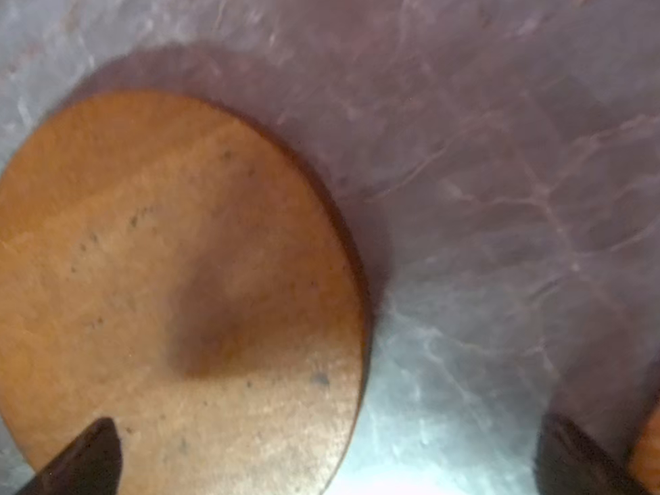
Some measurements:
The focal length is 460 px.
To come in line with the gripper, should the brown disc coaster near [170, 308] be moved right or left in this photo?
right
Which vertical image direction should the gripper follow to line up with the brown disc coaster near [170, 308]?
up
